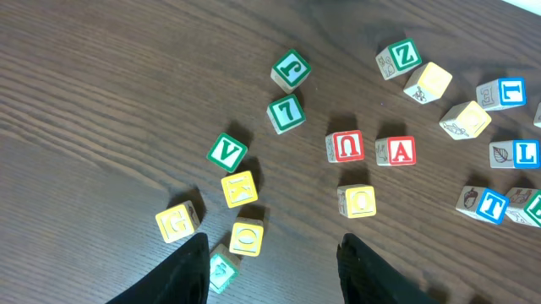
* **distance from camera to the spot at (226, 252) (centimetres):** 28
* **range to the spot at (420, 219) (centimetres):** 31
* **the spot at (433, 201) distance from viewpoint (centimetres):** 31
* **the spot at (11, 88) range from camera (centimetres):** 29
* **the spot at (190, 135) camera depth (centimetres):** 30
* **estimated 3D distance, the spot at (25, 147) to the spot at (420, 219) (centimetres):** 44
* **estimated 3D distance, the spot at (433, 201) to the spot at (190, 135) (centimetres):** 28
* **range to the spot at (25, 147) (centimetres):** 29
